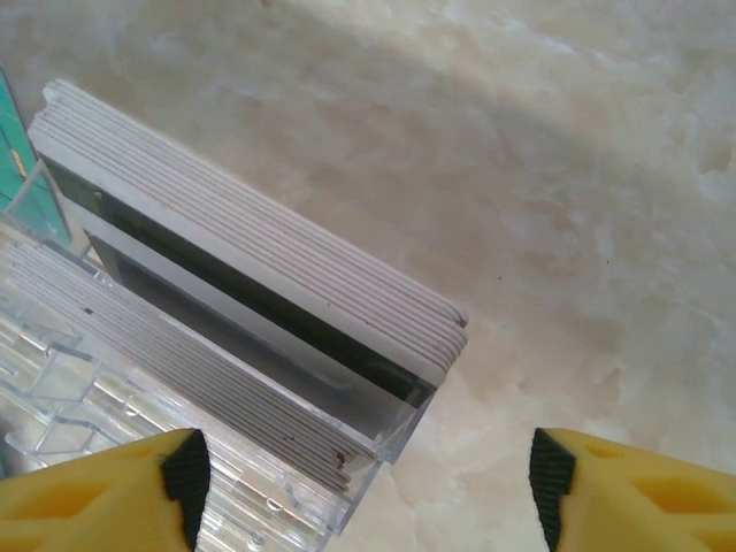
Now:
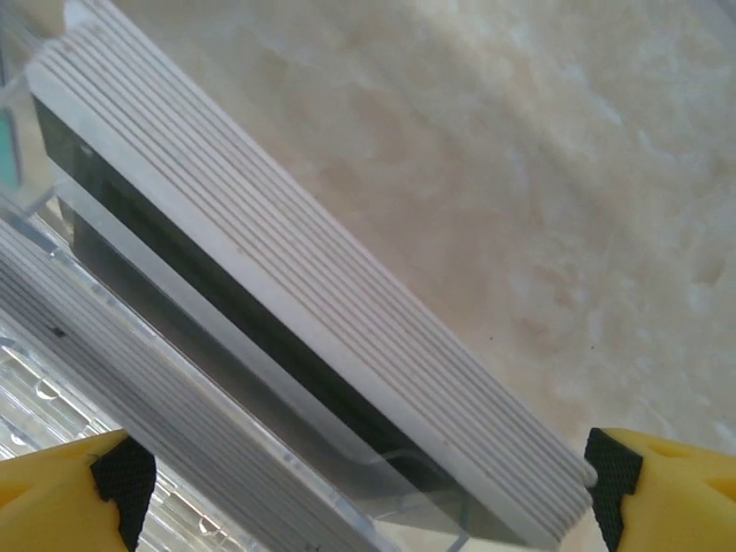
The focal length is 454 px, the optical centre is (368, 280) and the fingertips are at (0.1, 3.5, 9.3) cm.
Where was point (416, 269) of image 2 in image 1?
[412, 235]
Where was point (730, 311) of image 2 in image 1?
out of view
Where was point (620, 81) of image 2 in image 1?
[561, 15]
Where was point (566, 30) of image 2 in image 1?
out of view
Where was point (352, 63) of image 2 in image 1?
[312, 85]
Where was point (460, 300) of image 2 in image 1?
[460, 251]
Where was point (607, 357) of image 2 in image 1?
[627, 267]
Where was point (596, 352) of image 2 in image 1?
[613, 266]
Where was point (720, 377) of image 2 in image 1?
out of view
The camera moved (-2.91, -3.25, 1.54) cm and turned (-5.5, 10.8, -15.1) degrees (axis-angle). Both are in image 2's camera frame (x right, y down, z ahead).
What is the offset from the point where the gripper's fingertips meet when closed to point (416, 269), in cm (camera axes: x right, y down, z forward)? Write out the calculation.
Match in image 1: (412, 235)
Lens distortion: small
Corrected for the turn = (412, 235) rotated by (5.5, -10.8, 15.1) degrees = (343, 193)
Parallax in y = 193 - 269 = -76 px
Pixels from centre = 193 - 280 = -87 px
Depth = (focal length · move down - pixels from centre · move ahead) / parallax = (454 · (-3.25) - (-87) · 1.54) / (-76) = (-1475.5 - (-133.98)) / (-76) = -1341.52 / (-76) = 17.7 cm
Right of the camera = (x - centre x) · depth / focal length = (416 - 368) · 17.7 / 454 = 1.9 cm
Down from the camera = (y - centre y) · depth / focal length = (269 - 280) · 17.7 / 454 = -0.4 cm
Offset = (right, down, depth) - fingertips = (1.9, -0.4, 17.7) - (0.1, 3.5, 9.3) = (1.8, -3.9, 8.4) cm
Would the fingertips close on that exact spot? no
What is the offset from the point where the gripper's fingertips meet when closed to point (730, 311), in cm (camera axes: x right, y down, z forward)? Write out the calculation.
Match in image 1: out of view, so can't triangulate
Estimated depth ≈ 20.2 cm
Right of the camera ≈ 16.4 cm
Down from the camera ≈ 1.4 cm
Offset = (right, down, depth) - fingertips = (16.4, 1.4, 20.2) - (0.1, 3.5, 9.3) = (16.3, -2.1, 10.9) cm
Would the fingertips close on that exact spot? no
